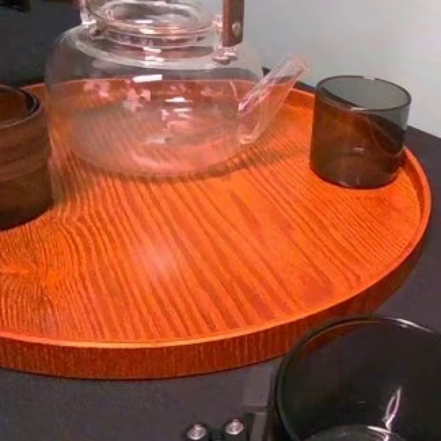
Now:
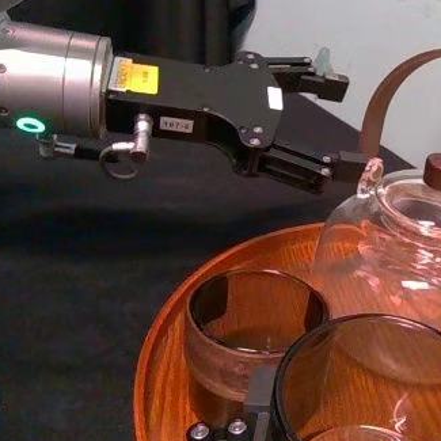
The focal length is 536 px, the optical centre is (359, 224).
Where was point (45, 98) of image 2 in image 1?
out of view
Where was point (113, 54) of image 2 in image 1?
out of view
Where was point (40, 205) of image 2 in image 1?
out of view
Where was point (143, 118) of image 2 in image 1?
out of view
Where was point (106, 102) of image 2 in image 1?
out of view
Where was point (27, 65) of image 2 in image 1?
out of view
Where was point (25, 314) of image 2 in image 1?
out of view
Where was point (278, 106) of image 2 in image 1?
out of view
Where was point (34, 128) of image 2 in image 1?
out of view
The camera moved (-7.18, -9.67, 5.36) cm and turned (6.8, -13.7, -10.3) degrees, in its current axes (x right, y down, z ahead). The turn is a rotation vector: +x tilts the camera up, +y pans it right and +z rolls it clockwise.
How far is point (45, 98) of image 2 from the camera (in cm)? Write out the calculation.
Same point in image 1: out of view, so can't triangulate
Estimated depth ≈ 27.8 cm
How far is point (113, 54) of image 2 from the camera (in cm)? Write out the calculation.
Same point in image 1: out of view, so can't triangulate
Estimated depth ≈ 31.1 cm
